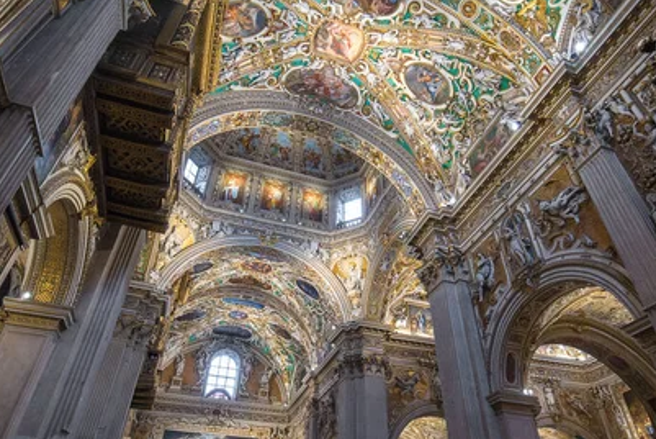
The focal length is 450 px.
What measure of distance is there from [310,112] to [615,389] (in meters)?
14.5

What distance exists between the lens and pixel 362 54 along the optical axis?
37.2 feet

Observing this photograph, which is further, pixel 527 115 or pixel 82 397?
pixel 527 115

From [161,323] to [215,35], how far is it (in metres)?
8.88

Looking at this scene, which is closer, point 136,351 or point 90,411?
point 90,411

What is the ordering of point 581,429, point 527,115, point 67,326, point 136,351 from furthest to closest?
point 581,429
point 136,351
point 527,115
point 67,326

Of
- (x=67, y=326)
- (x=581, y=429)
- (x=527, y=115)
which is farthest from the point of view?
(x=581, y=429)

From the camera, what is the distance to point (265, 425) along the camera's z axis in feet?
73.8

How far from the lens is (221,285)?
63.8ft

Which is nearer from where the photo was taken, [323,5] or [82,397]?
[82,397]

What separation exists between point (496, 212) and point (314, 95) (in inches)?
227

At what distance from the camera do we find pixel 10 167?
10.5ft

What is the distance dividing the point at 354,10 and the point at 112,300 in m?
7.98

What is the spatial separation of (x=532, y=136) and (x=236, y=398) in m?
20.1

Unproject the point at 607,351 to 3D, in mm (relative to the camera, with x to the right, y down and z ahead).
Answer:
(7138, 3367, 11095)

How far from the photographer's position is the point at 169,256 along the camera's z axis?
14735 mm

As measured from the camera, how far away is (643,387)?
1079 cm

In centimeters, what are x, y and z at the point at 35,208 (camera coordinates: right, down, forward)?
(-272, -9, 421)

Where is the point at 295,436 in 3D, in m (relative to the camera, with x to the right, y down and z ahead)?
(-1.52, 10.18, 20.52)

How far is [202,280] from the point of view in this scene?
1801cm

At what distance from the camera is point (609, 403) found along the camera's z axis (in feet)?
51.2

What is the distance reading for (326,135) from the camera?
12875mm

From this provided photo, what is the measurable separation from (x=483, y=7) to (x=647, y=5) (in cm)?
338
